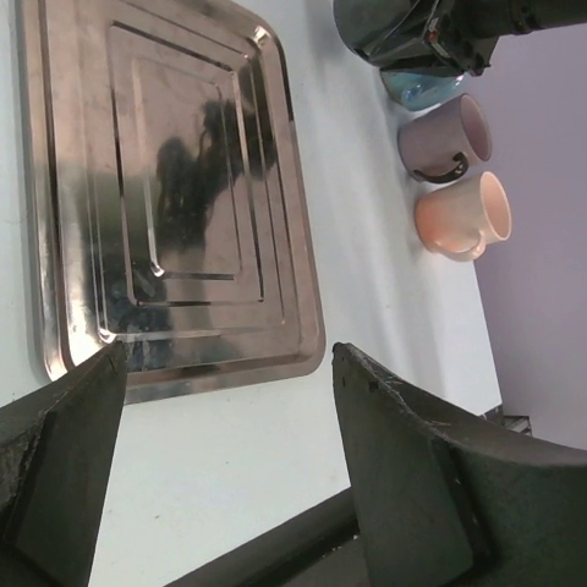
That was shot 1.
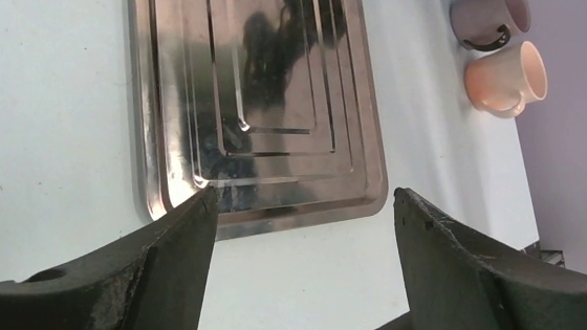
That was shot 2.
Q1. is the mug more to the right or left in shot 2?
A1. right

